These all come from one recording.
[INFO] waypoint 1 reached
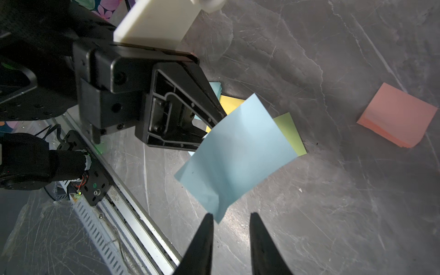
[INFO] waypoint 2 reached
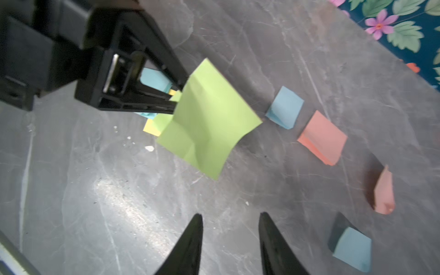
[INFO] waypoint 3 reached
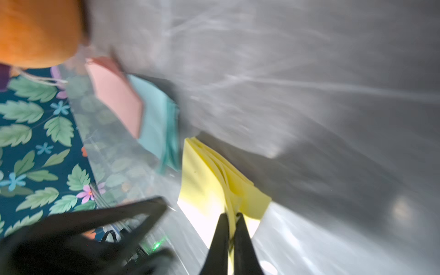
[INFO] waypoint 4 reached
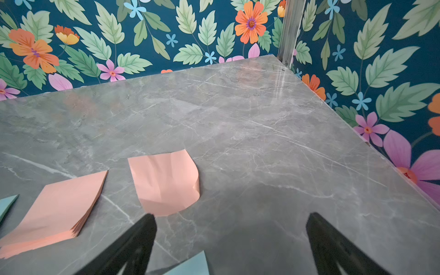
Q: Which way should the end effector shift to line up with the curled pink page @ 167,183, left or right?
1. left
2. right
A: 1. left
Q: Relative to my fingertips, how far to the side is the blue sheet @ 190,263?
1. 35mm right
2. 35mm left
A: 2. 35mm left
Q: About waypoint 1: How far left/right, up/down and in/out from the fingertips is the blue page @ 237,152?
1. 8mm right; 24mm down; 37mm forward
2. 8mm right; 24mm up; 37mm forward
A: 2. 8mm right; 24mm up; 37mm forward
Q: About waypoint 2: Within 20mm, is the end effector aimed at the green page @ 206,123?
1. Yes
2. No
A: 2. No
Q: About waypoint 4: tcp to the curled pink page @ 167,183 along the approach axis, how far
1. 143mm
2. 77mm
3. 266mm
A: 2. 77mm
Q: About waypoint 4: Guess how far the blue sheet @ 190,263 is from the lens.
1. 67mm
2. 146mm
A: 2. 146mm
